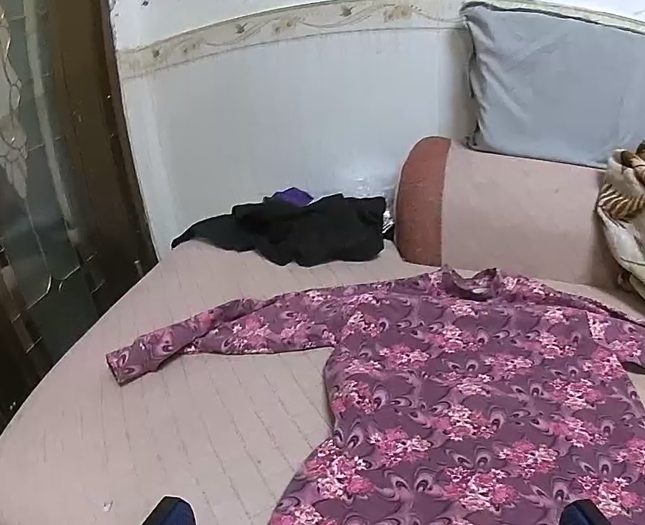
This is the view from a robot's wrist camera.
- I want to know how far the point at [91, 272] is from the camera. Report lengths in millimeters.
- 1153 millimeters
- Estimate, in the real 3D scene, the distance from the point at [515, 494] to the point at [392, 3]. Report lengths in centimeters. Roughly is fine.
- 105 centimeters
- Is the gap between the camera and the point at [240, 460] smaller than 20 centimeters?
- nope
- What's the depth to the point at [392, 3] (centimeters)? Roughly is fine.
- 94 centimeters
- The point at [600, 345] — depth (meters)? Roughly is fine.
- 0.53 meters
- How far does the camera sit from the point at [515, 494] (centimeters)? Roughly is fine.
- 35 centimeters
